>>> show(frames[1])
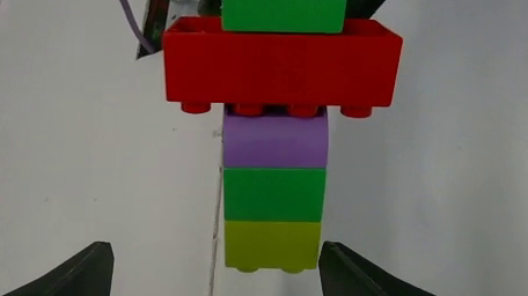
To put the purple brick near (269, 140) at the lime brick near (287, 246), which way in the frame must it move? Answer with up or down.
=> down
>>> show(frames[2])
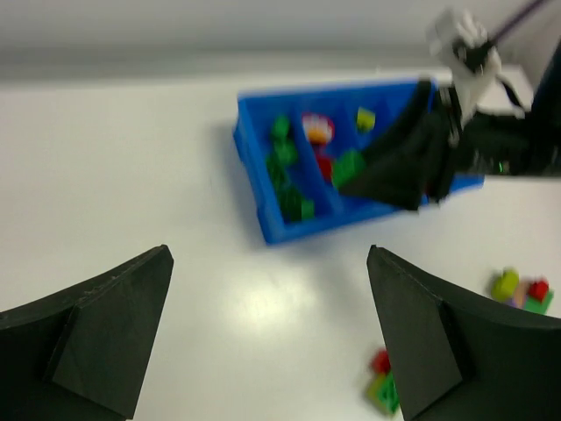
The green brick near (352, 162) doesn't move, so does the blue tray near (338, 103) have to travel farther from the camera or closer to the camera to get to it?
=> closer
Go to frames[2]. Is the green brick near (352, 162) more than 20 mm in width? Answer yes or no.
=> yes
